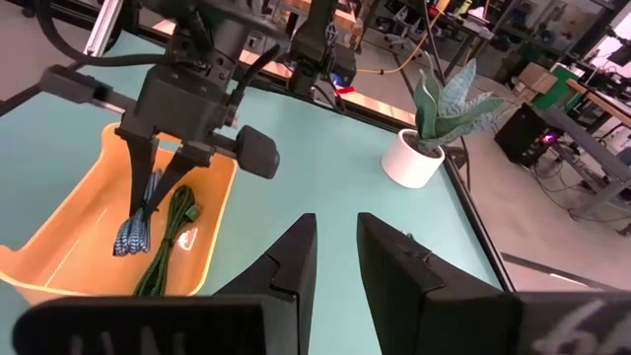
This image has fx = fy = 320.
the point at (110, 232) distance from lens - 333 mm.
front-most of the point at (289, 125), the point at (48, 253) - The point at (48, 253).
depth to the point at (472, 21) - 3510 mm.
the point at (330, 62) distance from lens - 664 mm.
lens-to-point at (137, 184) distance - 259 mm.
the point at (108, 69) camera depth - 541 mm.
